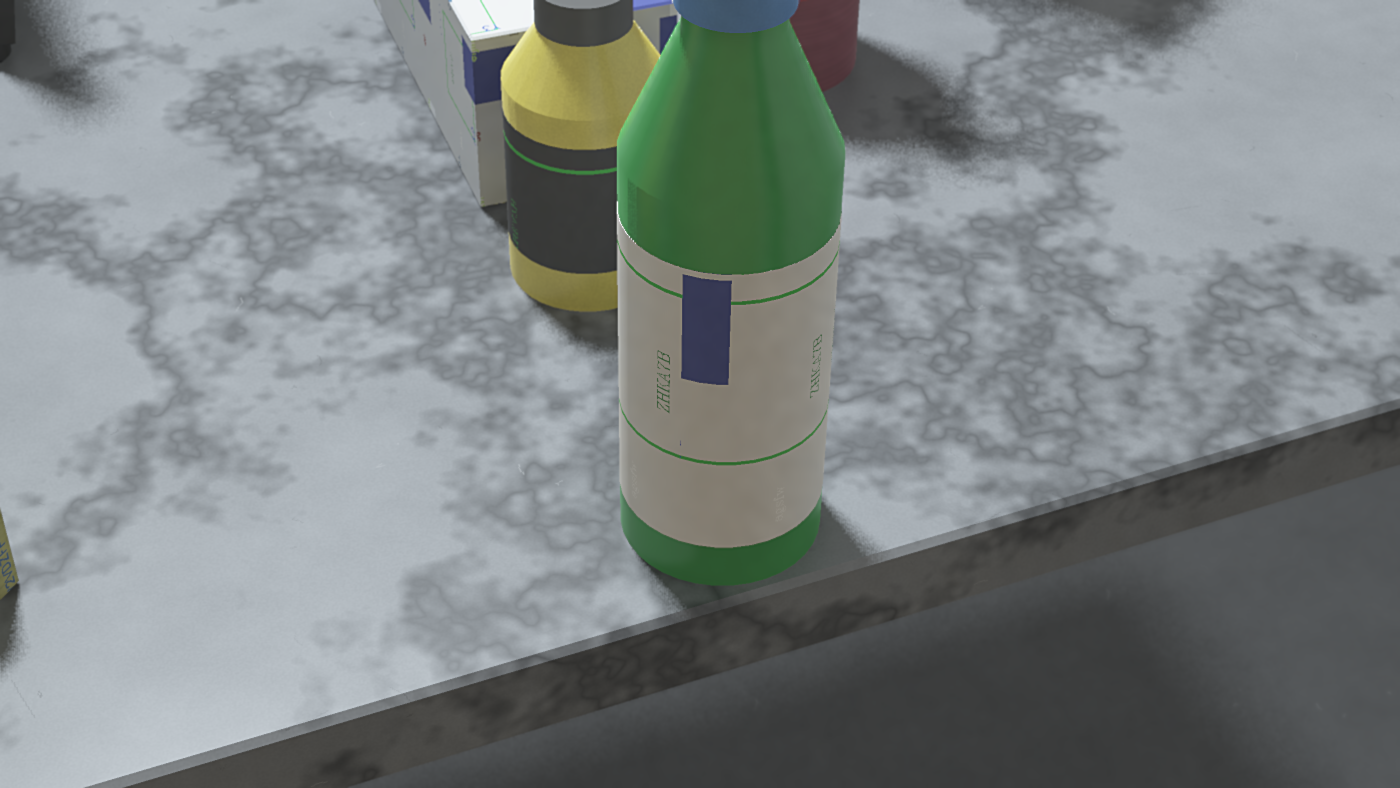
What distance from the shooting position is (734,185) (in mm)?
544

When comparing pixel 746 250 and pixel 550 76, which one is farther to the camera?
pixel 550 76

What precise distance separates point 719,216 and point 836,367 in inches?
6.41

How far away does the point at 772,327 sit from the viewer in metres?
0.571

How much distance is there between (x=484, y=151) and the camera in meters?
0.747

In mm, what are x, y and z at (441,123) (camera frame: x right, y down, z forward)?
(-90, -94, 791)

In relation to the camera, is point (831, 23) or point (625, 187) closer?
point (625, 187)

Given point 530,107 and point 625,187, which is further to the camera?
point 530,107

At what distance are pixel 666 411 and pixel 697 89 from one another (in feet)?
0.309

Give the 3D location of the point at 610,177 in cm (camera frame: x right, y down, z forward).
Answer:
(-2.7, -6.6, 68.8)

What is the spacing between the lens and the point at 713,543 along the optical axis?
61.8 centimetres

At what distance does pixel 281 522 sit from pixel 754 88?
20.2 cm

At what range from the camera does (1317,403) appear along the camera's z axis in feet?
2.269

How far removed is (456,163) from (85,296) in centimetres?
13.5

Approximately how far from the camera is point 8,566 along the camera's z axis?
618 mm

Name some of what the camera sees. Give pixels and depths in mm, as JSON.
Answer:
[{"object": "bottle", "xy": [569, 146], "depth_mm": 679}]

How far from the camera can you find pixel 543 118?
0.675 metres

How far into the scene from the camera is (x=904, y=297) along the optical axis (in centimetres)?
72.8
